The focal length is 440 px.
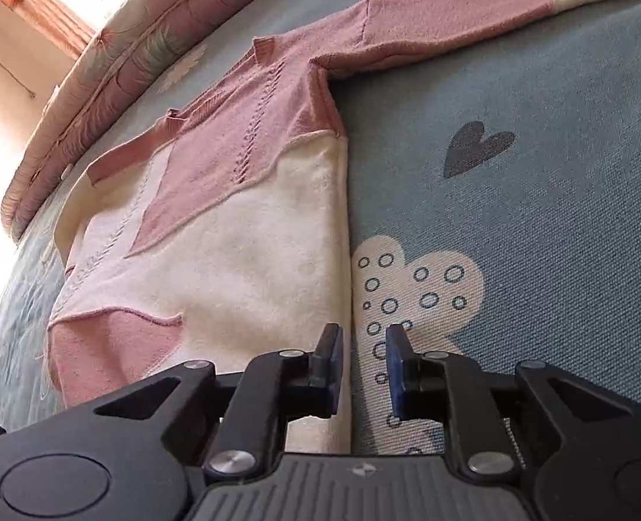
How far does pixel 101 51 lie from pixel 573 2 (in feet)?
3.576

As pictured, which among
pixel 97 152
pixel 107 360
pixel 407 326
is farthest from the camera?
pixel 97 152

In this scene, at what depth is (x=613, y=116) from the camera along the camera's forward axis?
0.164m

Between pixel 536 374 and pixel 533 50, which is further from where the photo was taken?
pixel 533 50

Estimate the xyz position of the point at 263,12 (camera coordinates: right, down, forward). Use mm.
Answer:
(-109, -432, 679)

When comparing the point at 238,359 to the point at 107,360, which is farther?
the point at 107,360

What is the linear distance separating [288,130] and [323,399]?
0.259 metres

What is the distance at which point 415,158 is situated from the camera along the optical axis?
24.1 cm

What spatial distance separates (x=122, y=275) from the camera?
0.406 metres

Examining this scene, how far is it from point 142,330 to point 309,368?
0.260m

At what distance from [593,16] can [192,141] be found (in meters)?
0.436

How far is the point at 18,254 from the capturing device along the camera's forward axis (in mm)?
1119

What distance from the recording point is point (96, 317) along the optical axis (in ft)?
1.124

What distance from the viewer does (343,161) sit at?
0.275 meters

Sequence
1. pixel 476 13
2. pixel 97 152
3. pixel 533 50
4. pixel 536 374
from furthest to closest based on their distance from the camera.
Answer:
pixel 97 152, pixel 476 13, pixel 533 50, pixel 536 374

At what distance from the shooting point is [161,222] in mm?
421

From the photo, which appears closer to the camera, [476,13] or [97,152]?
[476,13]

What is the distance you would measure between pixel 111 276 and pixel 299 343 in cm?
28.2

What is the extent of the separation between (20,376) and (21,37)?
2.703 meters

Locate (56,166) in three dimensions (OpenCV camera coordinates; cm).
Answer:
(-83.4, -27.6, 117.1)

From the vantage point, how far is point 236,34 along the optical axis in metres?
0.697

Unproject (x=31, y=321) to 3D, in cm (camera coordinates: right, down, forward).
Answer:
(-50.9, 11.3, 64.2)

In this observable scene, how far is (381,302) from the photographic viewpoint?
0.210 meters
